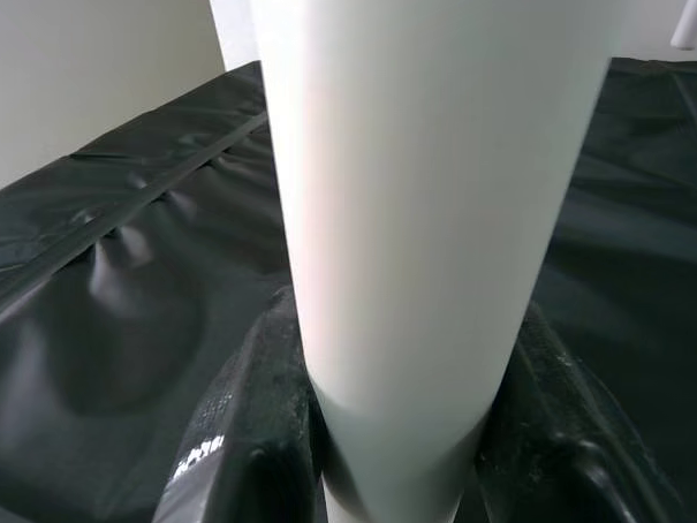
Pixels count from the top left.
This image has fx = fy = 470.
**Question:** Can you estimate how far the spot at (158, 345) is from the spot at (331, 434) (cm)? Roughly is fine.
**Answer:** 16 cm

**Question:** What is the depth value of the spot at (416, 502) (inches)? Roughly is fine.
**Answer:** 3 in

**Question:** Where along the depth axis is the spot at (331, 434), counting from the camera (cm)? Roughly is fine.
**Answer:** 6 cm

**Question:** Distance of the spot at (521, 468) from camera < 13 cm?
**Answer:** yes

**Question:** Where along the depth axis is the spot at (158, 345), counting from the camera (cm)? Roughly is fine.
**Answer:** 21 cm

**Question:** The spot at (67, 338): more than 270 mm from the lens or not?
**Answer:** no

